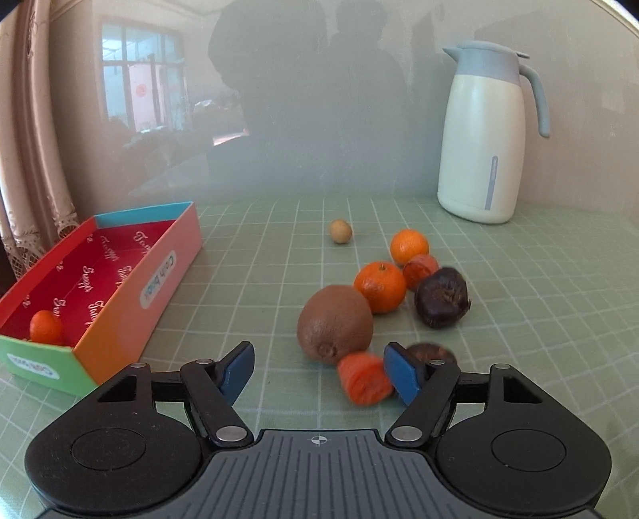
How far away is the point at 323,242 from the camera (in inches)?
13.46

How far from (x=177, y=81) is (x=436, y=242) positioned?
1.597 ft

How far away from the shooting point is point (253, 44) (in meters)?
0.361

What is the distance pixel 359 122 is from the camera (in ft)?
1.412

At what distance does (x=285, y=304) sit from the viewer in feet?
0.830

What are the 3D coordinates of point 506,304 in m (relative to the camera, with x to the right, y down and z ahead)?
(0.174, 0.026, 0.237)

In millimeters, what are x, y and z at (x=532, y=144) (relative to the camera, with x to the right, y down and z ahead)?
(398, -246, 409)

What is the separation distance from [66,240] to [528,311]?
0.507 meters

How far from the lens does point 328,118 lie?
430 millimetres

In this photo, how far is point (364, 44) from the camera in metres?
0.357

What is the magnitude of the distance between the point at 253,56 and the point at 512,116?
0.396m

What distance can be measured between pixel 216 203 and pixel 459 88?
446mm

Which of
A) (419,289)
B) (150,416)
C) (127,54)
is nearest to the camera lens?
(150,416)

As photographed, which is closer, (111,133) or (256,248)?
(256,248)

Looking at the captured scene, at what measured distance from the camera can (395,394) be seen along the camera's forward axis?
6.82 inches

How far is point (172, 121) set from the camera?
43.0 cm

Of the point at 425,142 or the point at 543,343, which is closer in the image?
the point at 543,343

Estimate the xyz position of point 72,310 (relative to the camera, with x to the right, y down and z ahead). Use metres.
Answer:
(-0.267, 0.037, 0.240)

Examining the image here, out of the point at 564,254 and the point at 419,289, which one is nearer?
the point at 419,289

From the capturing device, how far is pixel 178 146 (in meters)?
0.455

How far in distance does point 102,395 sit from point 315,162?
1.526 ft

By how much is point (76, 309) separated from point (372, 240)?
1.140 feet

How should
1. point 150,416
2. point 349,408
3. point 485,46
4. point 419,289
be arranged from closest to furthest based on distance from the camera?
point 150,416 < point 349,408 < point 419,289 < point 485,46
